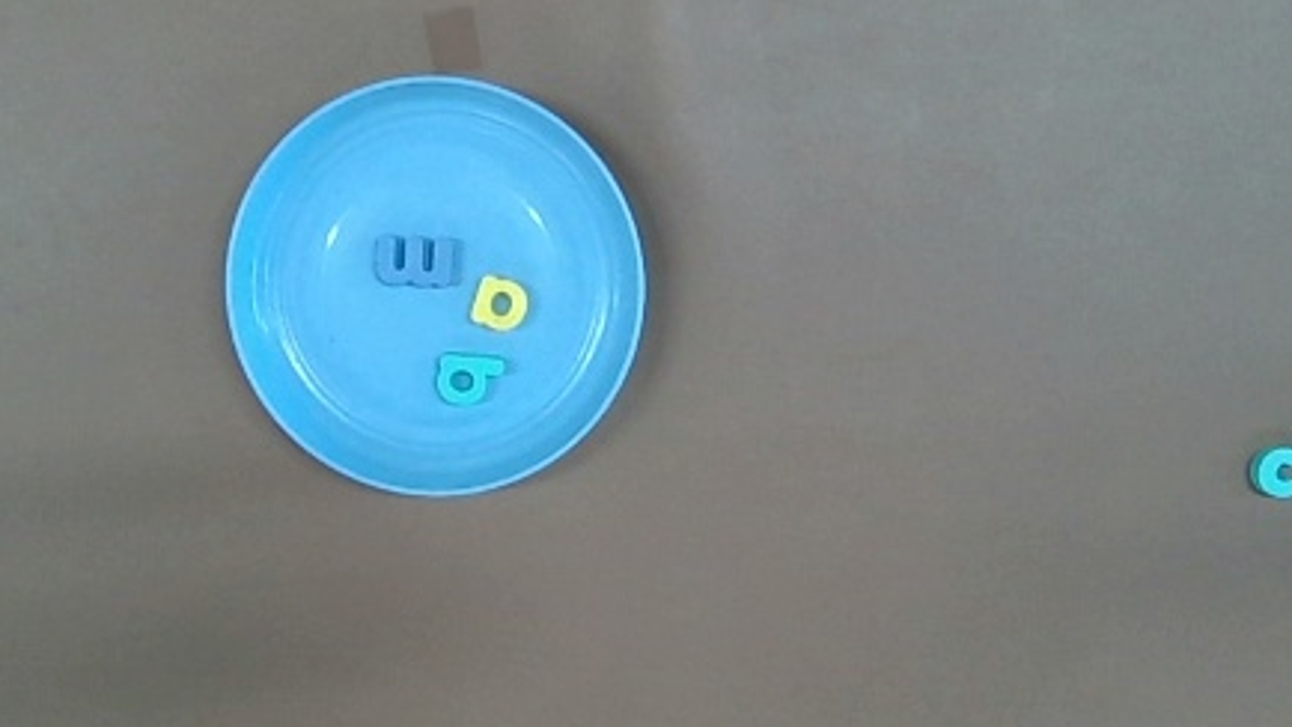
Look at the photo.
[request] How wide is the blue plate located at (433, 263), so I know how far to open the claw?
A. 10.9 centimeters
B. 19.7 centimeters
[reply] B. 19.7 centimeters
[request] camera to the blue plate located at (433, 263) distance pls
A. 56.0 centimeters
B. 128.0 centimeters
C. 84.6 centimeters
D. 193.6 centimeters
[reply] A. 56.0 centimeters
